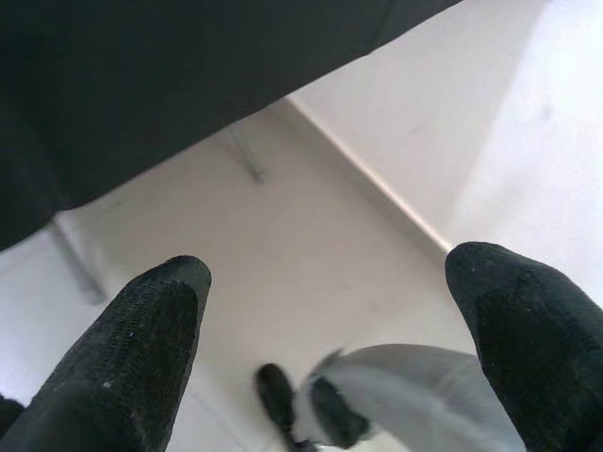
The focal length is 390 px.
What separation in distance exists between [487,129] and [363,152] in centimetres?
32.4

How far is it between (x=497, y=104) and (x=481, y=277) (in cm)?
73.2

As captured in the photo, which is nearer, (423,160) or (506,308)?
(506,308)

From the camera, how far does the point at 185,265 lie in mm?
92

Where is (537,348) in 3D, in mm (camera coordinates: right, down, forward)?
(41, 22, 67)

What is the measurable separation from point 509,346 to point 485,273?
0.055ft

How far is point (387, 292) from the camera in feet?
3.229

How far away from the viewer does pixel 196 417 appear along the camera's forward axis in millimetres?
750

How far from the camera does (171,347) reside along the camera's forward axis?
0.075 metres

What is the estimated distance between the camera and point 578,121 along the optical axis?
63.5cm

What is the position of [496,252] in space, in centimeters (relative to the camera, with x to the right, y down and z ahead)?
(4.5, 0.6, 8.9)

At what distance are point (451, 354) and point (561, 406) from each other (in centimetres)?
29.4

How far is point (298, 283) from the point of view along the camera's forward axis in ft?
3.024

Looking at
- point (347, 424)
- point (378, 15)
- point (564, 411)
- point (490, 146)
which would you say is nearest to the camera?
point (564, 411)

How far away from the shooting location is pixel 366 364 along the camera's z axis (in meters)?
0.389

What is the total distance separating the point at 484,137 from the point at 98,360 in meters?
0.813

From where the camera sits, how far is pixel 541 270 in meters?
0.077

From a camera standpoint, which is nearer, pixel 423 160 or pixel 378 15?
pixel 378 15

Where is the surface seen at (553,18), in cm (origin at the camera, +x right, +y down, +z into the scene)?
(39.0, -32.4, 59.3)

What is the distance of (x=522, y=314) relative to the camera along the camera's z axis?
71mm

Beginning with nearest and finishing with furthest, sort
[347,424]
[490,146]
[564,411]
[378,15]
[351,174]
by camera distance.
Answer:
[564,411]
[378,15]
[347,424]
[490,146]
[351,174]

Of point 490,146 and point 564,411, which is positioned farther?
point 490,146
